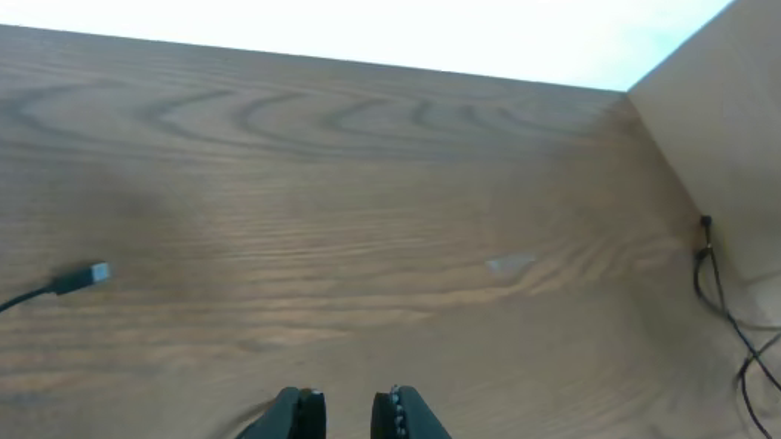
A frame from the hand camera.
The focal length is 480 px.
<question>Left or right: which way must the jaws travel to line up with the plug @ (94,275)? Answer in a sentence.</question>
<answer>The plug @ (94,275) is positioned to the gripper's left.</answer>
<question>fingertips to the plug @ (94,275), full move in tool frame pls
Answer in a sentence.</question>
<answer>In the end effector's own frame, reaching the plug @ (94,275) takes a move of 20.0 centimeters left, 11.4 centimeters down and 25.3 centimeters forward.</answer>
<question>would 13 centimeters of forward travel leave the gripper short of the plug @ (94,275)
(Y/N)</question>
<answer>Y</answer>
